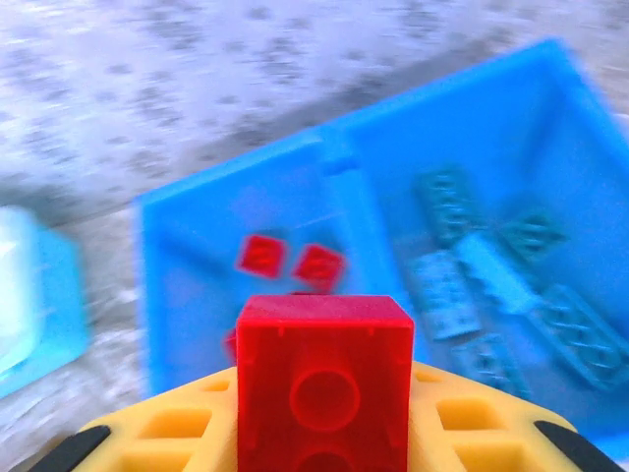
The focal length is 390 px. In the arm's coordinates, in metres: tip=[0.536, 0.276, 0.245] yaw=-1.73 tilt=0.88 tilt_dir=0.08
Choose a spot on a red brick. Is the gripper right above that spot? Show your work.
Red brick: at (324, 374)
Spot straight below the gripper: (320, 381)
Gap right in the image ≈ 0.009 m
Gap up in the image ≈ -0.001 m
Image right, in the arm's axes = (cos(yaw), sin(yaw)) = (cos(-1.73), sin(-1.73)) = (-0.159, -0.987)
Image up, in the arm's axes = (-sin(yaw), cos(yaw)) = (0.987, -0.159)
Move = gap right × image right + gap up × image up = 0.009 × (-0.159, -0.987) + (-0.001) × (0.987, -0.159) = (-0.002, -0.009) m
New position = tip + move = (0.536, 0.276) + (-0.002, -0.009) = (0.534, 0.267) m
Distance to move = √((-0.002)² + (-0.009)²) = 0.009 m
Lined up (within 0.02 m)? 0.009 < 0.02, so yes
